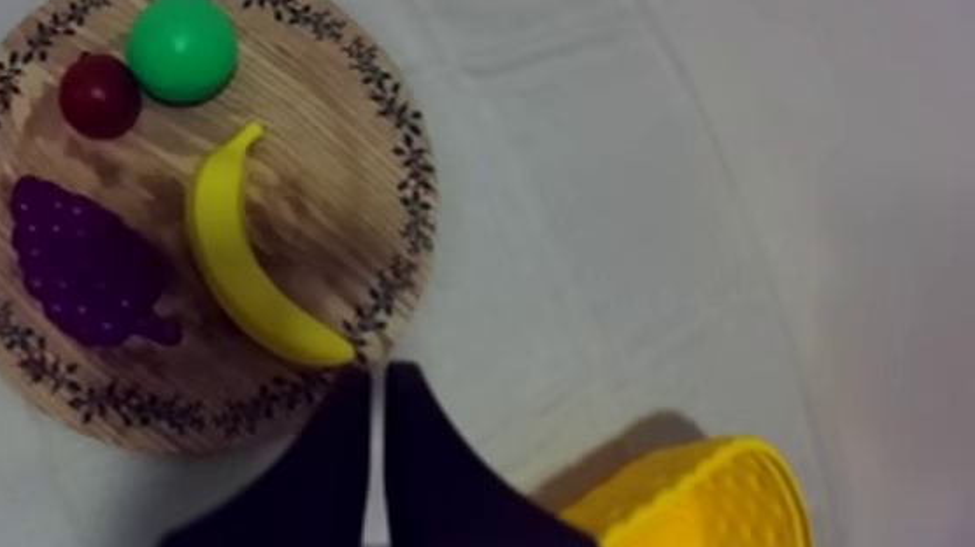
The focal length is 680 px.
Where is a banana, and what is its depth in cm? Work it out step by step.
Location: (281, 326)
Edges: (212, 153), (299, 363)
Size in the image = √((299 - 212)² + (363 - 153)²) = 227 px
Physical size ≈ 12.6 cm
Distance = focal length × physical size / size in the image = 680 × 12.6 / 227 = 37.7 cm
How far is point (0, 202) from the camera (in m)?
0.341
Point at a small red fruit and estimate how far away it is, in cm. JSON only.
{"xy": [97, 88], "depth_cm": 33.5}
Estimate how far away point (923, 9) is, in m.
0.337
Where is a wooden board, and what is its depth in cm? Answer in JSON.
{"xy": [204, 395], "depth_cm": 35.9}
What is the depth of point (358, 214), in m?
0.406
